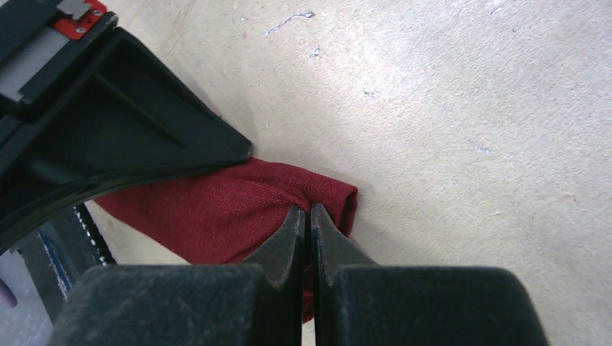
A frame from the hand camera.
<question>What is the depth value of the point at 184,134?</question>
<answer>Its depth is about 15.1 centimetres.</answer>
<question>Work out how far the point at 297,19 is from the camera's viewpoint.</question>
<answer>It's about 16.3 centimetres away.</answer>
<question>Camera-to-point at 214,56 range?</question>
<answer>The camera is 19.1 centimetres from the point at 214,56.</answer>
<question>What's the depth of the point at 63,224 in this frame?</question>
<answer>It's 28.2 centimetres away.</answer>
